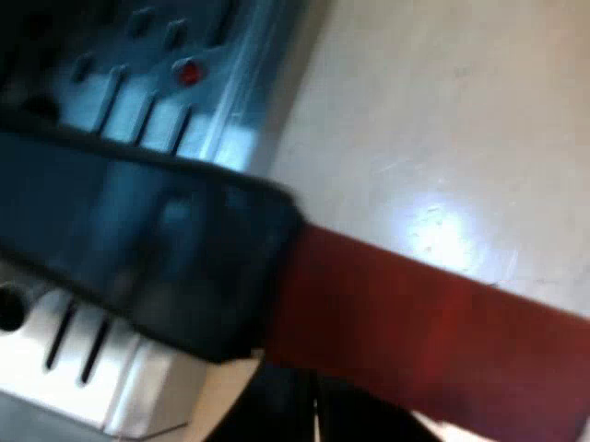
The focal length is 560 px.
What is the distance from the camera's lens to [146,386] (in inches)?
8.68

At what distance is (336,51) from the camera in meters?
0.28

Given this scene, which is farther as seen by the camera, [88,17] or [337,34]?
[337,34]

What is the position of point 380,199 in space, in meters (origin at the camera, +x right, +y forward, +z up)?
(0.038, 0.272, 0.018)

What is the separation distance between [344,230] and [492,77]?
0.340ft

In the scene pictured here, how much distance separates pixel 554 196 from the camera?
268mm

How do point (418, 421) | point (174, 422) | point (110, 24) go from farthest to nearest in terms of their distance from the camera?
1. point (174, 422)
2. point (110, 24)
3. point (418, 421)

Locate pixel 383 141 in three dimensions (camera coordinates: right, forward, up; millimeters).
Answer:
(40, 274, 46)

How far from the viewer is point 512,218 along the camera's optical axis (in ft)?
0.88

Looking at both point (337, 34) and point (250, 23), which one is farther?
point (337, 34)

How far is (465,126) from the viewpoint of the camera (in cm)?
27.3

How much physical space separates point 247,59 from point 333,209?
0.08m

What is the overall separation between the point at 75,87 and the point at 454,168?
0.566 feet

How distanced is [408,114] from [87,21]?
5.87 inches

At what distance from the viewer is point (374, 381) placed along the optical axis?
8.6cm

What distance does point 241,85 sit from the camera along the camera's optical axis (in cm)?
22.7

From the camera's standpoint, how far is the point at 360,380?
87mm

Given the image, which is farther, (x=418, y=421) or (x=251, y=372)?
(x=251, y=372)

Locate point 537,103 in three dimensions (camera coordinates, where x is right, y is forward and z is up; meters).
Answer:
(0.114, 0.272, 0.064)

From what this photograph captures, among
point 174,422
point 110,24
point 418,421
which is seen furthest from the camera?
point 174,422

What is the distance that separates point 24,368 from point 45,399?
0.047ft

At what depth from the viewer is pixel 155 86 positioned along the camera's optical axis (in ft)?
0.73

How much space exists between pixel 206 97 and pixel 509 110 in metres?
0.15
